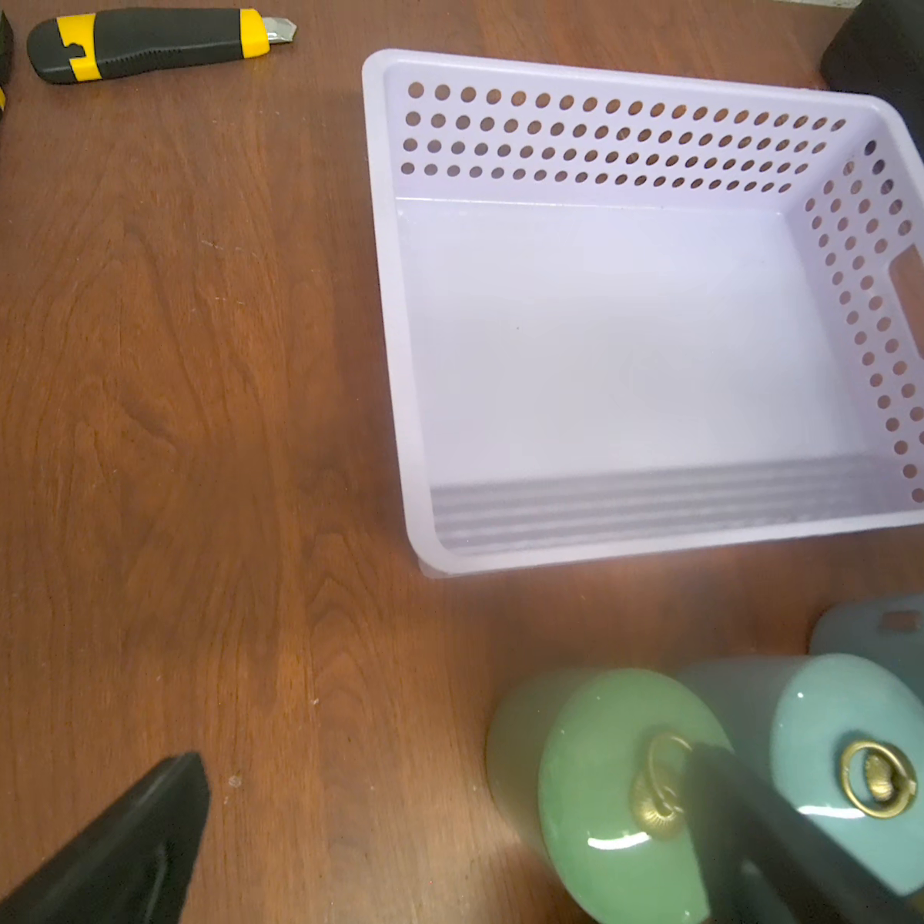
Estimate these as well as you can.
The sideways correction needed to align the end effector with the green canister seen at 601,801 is 5 centimetres right.
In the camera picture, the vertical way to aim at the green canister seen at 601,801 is down.
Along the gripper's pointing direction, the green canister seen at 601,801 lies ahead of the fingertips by 5 centimetres.
